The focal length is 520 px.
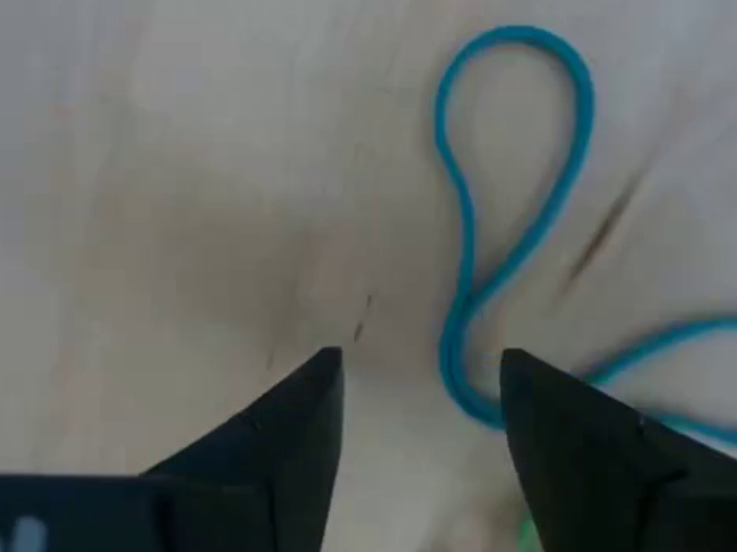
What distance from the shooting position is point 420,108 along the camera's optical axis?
98 mm

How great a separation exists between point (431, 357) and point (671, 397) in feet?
0.17

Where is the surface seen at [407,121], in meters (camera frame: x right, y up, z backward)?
(0.007, 0.029, -0.098)

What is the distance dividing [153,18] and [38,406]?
0.09 m

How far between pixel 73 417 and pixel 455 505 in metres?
0.09

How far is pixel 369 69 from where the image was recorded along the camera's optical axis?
0.316ft

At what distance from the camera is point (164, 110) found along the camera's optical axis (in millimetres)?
100

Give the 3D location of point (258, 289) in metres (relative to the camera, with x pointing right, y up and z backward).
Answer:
(-0.023, -0.003, -0.108)

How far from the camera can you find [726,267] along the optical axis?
0.10m

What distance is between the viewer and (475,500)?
0.12m

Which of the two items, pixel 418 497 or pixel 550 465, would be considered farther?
pixel 418 497

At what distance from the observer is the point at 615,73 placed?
0.10m

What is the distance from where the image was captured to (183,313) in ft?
0.36

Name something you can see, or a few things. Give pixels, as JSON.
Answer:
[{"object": "blue rubber band", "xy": [513, 197]}]

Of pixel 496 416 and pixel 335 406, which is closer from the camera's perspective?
pixel 335 406

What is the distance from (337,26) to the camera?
0.10 metres

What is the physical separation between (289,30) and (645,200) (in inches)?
2.96
